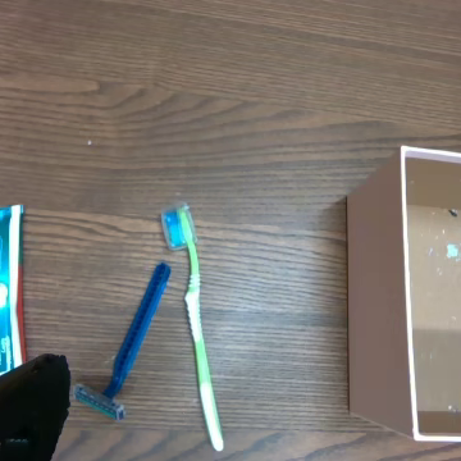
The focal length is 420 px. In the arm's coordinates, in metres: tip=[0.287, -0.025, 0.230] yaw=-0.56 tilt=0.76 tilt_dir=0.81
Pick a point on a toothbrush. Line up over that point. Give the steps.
Toothbrush: pixel (177, 218)
Where the gripper would land: (204, 360)
Error right in the image ≈ -0.027 m
Error up in the image ≈ 0.108 m
Image right, in the arm's axes = (cos(yaw), sin(yaw)) = (cos(-0.56), sin(-0.56)) = (0.847, -0.531)
Image up, in the arm's axes = (-sin(yaw), cos(yaw)) = (0.531, 0.847)
Move = error right · image right + error up · image up = -0.027 · (0.847, -0.531) + 0.108 · (0.531, 0.847) = (0.034, 0.106) m
New position = tip + move = (0.287, -0.025) + (0.034, 0.106) = (0.321, 0.081) m
Distance to move = √(0.034² + 0.106²) = 0.111 m
Already lined up (within 0.02 m)? 0.111 ≥ 0.02, so no
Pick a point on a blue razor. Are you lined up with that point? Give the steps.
Blue razor: pixel (100, 401)
Where the gripper would land: (204, 360)
Error right in the image ≈ -0.072 m
Error up in the image ≈ -0.029 m
Image right, in the arm's axes = (cos(yaw), sin(yaw)) = (cos(-0.56), sin(-0.56)) = (0.847, -0.531)
Image up, in the arm's axes = (-sin(yaw), cos(yaw)) = (0.531, 0.847)
Move = error right · image right + error up · image up = -0.072 · (0.847, -0.531) + (-0.029) · (0.531, 0.847) = (-0.076, 0.014) m
New position = tip + move = (0.287, -0.025) + (-0.076, 0.014) = (0.211, -0.011) m
Distance to move = √((-0.076)² + 0.014²) = 0.077 m
Lined up (within 0.02 m)? 0.077 ≥ 0.02, so no
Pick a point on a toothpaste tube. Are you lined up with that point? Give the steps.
Toothpaste tube: pixel (0, 222)
Where the gripper would land: (204, 360)
Error right in the image ≈ -0.158 m
Error up in the image ≈ 0.098 m
Image right, in the arm's axes = (cos(yaw), sin(yaw)) = (cos(-0.56), sin(-0.56)) = (0.847, -0.531)
Image up, in the arm's axes = (-sin(yaw), cos(yaw)) = (0.531, 0.847)
Move = error right · image right + error up · image up = -0.158 · (0.847, -0.531) + 0.098 · (0.531, 0.847) = (-0.082, 0.167) m
New position = tip + move = (0.287, -0.025) + (-0.082, 0.167) = (0.205, 0.142) m
Distance to move = √((-0.082)² + 0.167²) = 0.186 m
Lined up (within 0.02 m)? 0.186 ≥ 0.02, so no
